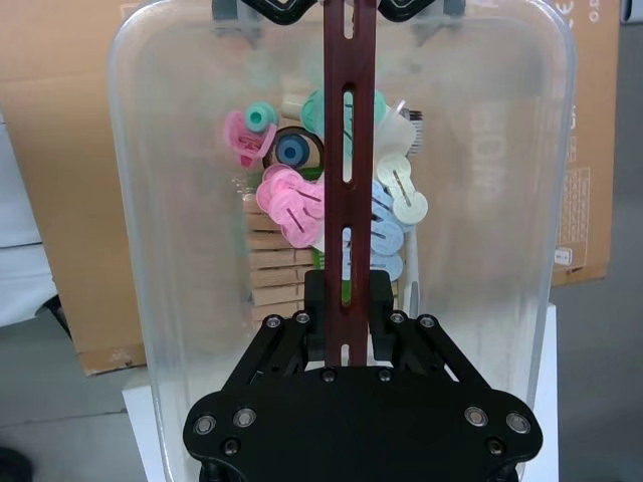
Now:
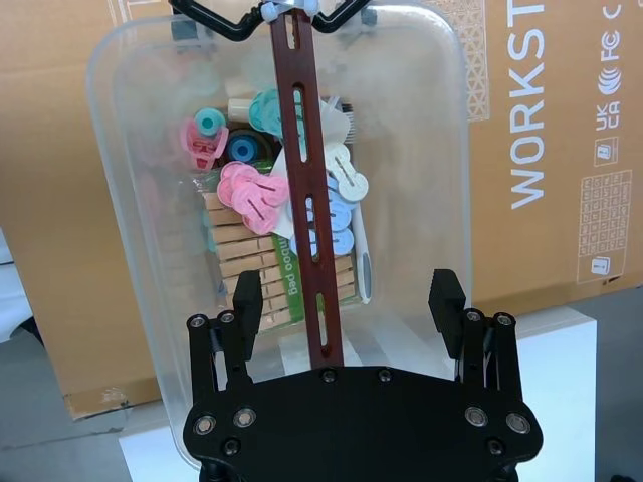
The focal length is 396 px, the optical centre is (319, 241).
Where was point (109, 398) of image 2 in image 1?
[116, 357]
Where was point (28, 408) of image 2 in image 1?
[50, 385]
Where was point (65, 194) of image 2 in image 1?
[84, 180]
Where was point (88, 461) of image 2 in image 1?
[102, 438]
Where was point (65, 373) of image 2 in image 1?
[80, 333]
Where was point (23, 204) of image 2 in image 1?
[50, 187]
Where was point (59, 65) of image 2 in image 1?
[83, 73]
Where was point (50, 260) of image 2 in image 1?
[70, 236]
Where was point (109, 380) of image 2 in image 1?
[116, 341]
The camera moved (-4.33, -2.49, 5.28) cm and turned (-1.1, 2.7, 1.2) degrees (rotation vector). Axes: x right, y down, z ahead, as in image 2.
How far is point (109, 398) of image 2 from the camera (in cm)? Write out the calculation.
Match in image 1: (116, 357)
Lens distortion: small
Corrected for the turn = (116, 357) rotated by (1.1, -2.7, -1.2) degrees = (96, 356)
Shift in y = 356 - 398 = -42 px
Pixels from centre = 356 - 241 = 115 px
Depth = (focal length * move down - pixels from centre * move ahead) / shift = (396 * (-2.49) - 115 * 5.28) / (-42) = (-986.04 - 607.2) / (-42) = -1593.24 / (-42) = 37.9 cm
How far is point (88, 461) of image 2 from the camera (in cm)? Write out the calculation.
Match in image 1: (102, 438)
Lens distortion: small
Corrected for the turn = (102, 438) rotated by (1.1, -2.7, -1.2) degrees = (84, 439)
Shift in y = 439 - 461 = -22 px
Pixels from centre = 439 - 241 = 198 px
Depth = (focal length * move down - pixels from centre * move ahead) / shift = (396 * (-2.49) - 198 * 5.28) / (-22) = (-986.04 - 1045.44) / (-22) = -2031.48 / (-22) = 92.3 cm
